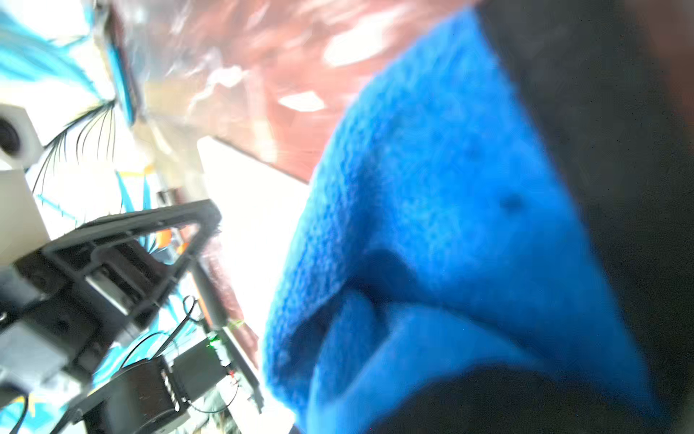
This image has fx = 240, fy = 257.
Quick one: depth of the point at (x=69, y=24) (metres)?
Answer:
0.366 m
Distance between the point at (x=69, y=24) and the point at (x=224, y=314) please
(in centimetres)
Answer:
46.9 cm
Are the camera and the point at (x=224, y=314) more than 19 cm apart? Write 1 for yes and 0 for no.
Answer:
1
